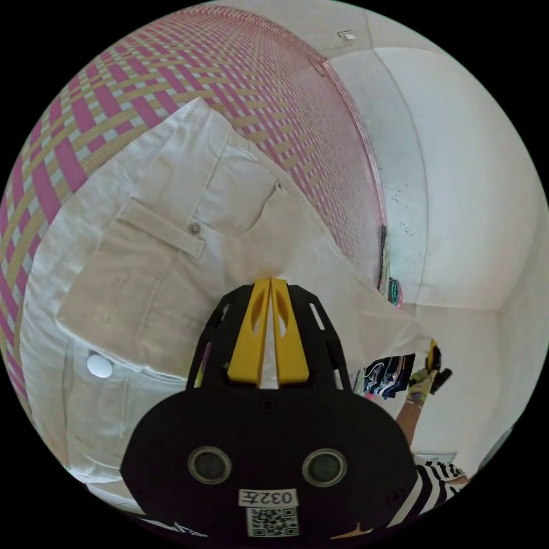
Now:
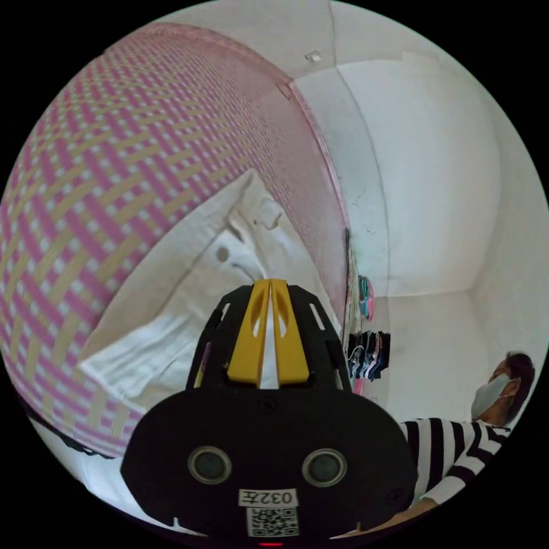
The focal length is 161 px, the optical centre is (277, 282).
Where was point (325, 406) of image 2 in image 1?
on the gripper
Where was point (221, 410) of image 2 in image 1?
on the gripper
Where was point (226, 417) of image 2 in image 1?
on the gripper
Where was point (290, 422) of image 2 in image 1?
on the gripper
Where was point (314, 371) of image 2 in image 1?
on the gripper
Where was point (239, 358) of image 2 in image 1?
on the gripper
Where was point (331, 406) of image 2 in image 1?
on the gripper
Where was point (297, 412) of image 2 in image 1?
on the gripper
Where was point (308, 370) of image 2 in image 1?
on the gripper
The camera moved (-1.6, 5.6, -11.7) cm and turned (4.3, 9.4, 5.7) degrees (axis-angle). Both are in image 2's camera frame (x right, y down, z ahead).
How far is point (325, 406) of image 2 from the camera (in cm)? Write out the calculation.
Match in image 1: it moves with the camera, so can't triangulate
Depth by eye: about 4.5 cm
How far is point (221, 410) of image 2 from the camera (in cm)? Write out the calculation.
Match in image 1: it moves with the camera, so can't triangulate
Depth by eye: about 4.3 cm
